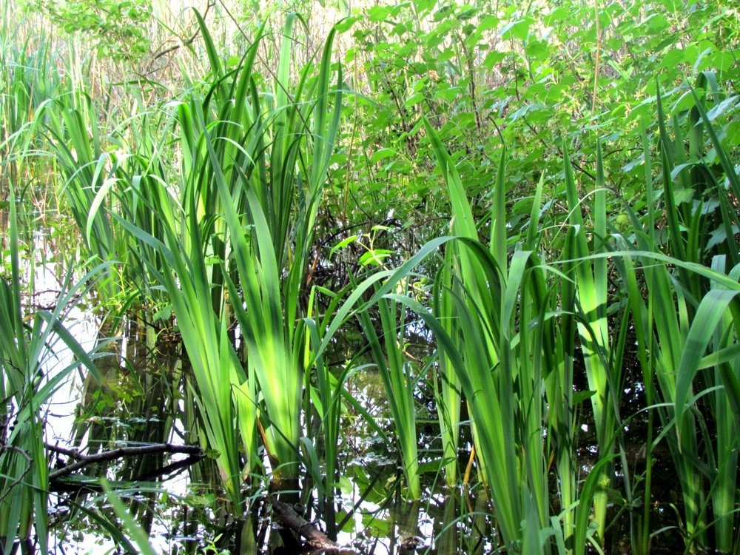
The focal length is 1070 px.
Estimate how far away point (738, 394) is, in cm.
174.0
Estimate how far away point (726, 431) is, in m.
1.874
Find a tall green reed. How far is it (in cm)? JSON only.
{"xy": [250, 248], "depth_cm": 252.7}
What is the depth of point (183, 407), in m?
2.677
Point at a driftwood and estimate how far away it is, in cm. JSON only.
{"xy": [120, 453], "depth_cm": 213.1}
